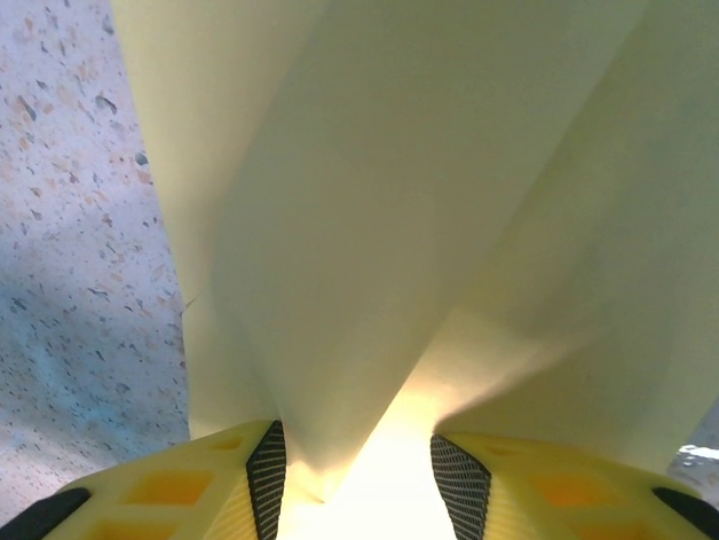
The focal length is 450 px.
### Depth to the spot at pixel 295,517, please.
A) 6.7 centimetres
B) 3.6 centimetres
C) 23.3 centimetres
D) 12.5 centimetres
D

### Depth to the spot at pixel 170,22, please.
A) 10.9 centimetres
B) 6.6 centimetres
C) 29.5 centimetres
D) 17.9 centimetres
B

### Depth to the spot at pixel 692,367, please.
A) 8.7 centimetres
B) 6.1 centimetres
B

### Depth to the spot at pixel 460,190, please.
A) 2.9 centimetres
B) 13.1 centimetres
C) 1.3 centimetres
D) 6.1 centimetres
D

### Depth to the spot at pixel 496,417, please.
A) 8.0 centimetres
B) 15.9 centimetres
A

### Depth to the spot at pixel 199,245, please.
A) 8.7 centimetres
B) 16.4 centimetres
A

